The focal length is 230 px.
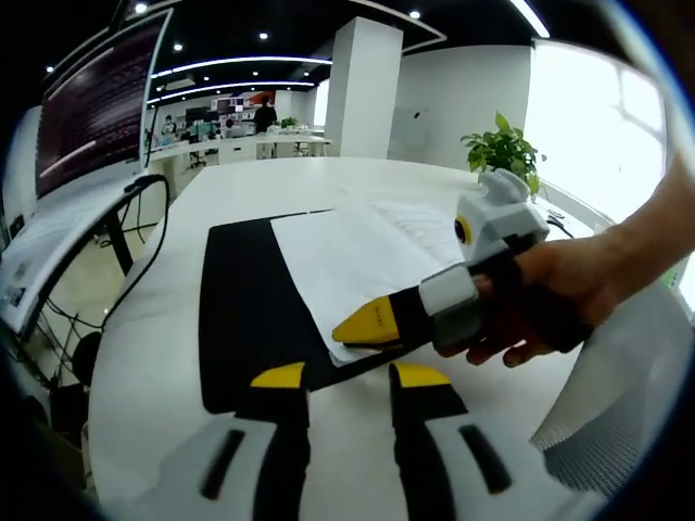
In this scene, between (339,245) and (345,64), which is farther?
(345,64)

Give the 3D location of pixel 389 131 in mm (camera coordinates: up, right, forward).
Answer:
(1792, 545, 2793)

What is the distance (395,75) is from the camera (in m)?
2.285

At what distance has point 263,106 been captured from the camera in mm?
3419

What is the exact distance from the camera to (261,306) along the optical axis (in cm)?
21.8

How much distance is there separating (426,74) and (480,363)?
396.1 centimetres

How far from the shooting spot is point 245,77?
4.150 metres

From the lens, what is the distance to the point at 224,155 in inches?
71.89

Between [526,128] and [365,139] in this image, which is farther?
[365,139]

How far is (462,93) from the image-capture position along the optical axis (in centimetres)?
216.6

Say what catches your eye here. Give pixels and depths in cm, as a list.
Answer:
- page (348,254): 30.8 cm

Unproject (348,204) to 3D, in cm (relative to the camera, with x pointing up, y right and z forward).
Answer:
(12.0, -0.4, 48.0)

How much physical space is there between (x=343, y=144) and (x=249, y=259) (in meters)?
2.766

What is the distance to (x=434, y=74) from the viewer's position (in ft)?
7.896

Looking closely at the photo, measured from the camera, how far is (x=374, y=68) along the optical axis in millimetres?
2141

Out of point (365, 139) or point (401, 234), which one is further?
point (365, 139)

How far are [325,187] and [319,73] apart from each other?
21.596ft

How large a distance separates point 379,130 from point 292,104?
4.427 metres
